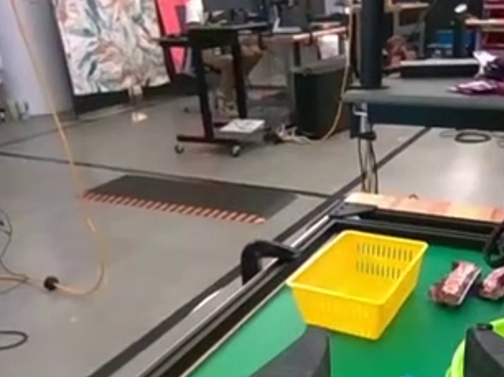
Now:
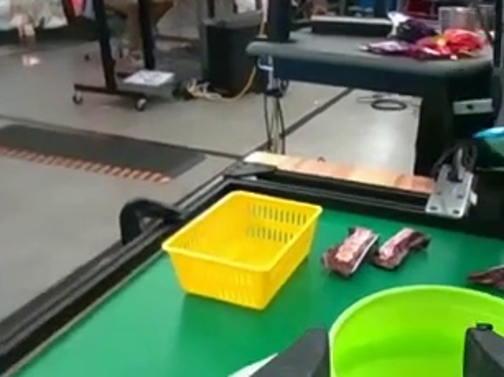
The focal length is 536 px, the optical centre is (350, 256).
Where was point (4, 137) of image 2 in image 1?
[119, 187]
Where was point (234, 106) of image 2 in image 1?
[320, 147]
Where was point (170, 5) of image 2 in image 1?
[260, 57]
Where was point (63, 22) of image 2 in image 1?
[165, 80]
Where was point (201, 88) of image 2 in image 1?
[290, 132]
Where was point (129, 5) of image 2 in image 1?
[223, 61]
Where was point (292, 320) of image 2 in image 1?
[404, 348]
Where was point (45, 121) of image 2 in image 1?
[152, 170]
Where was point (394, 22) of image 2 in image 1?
[481, 61]
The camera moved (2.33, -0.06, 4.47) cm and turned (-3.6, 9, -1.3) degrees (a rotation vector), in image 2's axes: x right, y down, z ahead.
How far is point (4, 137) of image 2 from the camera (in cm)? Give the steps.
Same point in image 1: (119, 187)
Lens distortion: small
With the camera's turn undone = (119, 187) rotated by (3.6, -9, 1.3) degrees = (10, 138)
Parallax in x = 10 - 4 = 6 px, too small to triangulate
Depth by eye ~ 339.8 cm
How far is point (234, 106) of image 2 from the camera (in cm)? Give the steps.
Same point in image 1: (320, 147)
Lens distortion: small
With the camera's turn undone = (320, 147) rotated by (3.6, -9, 1.3) degrees = (236, 107)
Parallax in x = 236 - 234 = 2 px, too small to triangulate
Depth by eye ~ 425.8 cm
